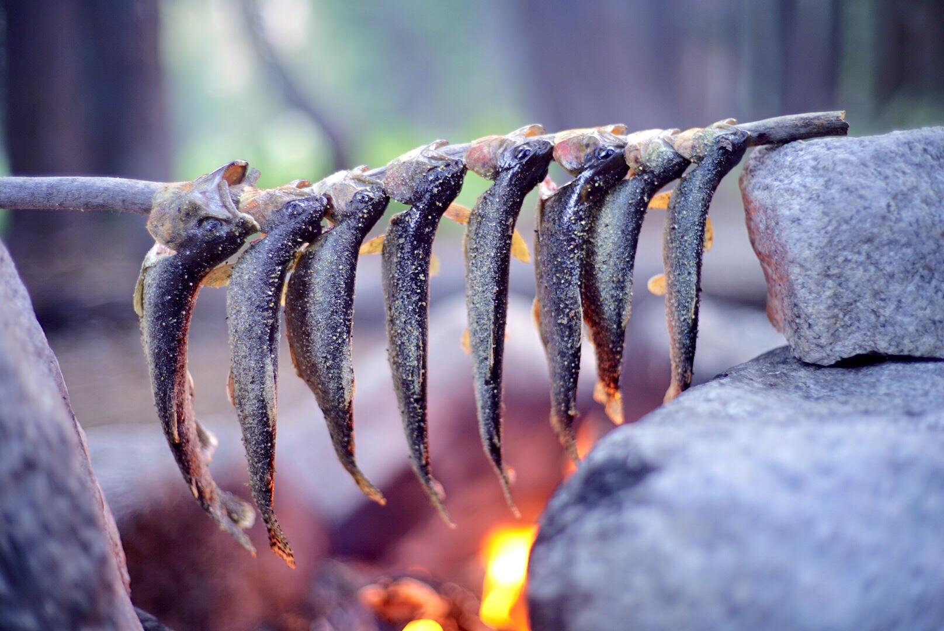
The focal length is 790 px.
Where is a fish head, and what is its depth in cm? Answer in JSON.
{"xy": [200, 209], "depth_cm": 33.4}
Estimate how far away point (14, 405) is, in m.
0.265
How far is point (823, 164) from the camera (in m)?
0.354
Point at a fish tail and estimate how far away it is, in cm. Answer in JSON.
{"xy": [235, 517], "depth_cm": 38.1}
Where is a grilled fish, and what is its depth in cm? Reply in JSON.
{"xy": [493, 267], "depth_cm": 35.7}
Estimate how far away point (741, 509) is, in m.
0.271
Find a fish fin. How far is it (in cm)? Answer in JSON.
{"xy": [145, 266], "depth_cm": 33.9}
